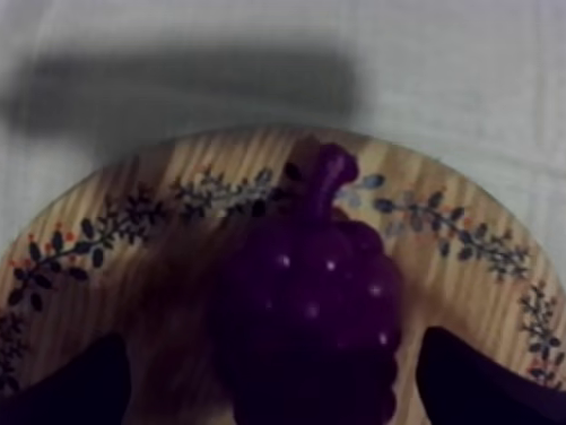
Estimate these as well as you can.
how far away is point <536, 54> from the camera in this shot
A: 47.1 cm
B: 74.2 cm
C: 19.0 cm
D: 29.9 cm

C

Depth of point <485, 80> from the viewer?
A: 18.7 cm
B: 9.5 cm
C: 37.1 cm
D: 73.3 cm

A

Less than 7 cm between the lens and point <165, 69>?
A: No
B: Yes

A

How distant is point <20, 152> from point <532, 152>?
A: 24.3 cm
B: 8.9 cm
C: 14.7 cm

A

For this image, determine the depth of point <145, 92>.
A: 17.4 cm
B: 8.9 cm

A

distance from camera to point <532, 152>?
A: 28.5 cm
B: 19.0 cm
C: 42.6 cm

B

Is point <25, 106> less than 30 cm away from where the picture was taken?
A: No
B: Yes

B

